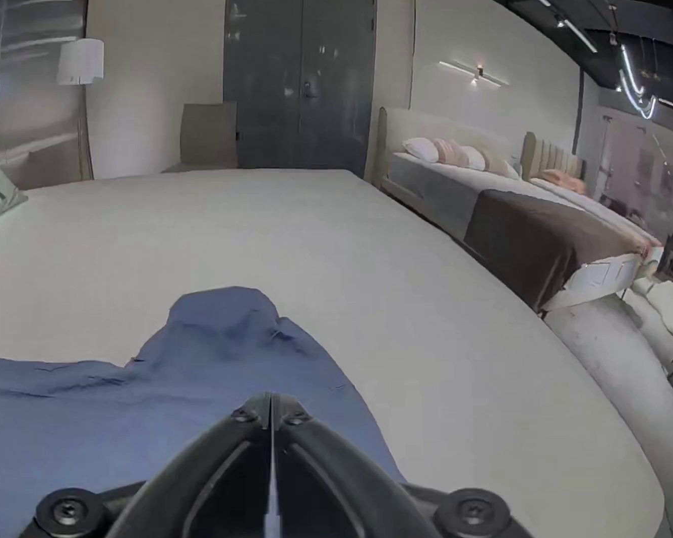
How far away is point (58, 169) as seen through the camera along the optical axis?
4.680ft

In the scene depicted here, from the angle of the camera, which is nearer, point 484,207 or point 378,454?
point 378,454

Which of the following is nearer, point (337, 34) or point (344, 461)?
point (344, 461)

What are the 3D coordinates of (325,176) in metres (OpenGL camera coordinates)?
(-0.035, 0.381, -1.142)

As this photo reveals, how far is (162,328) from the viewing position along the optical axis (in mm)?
282

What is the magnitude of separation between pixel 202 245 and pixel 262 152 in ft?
7.85

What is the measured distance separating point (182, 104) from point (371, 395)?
277.7 cm

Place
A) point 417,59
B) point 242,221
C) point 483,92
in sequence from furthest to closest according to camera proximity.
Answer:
1. point 483,92
2. point 417,59
3. point 242,221

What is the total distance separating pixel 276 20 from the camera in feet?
6.42

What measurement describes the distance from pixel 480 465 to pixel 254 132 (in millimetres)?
2828

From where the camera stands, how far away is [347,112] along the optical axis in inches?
103.14

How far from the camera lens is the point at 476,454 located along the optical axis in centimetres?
21.7

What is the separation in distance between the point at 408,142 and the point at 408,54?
102.1 centimetres

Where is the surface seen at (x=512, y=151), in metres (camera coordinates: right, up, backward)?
(2.483, 1.566, -3.321)

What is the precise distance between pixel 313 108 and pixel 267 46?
756 mm

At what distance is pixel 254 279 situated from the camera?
41.2 centimetres

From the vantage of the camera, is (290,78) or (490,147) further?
(490,147)

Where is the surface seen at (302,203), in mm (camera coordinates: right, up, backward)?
(-91, 181, -770)

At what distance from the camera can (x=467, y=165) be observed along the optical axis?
2546mm

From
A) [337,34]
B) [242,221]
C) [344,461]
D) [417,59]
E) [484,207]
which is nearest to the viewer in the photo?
[344,461]

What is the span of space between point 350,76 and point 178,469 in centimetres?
307.7

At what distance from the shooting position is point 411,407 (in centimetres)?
25.9

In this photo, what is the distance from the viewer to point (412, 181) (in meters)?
2.37
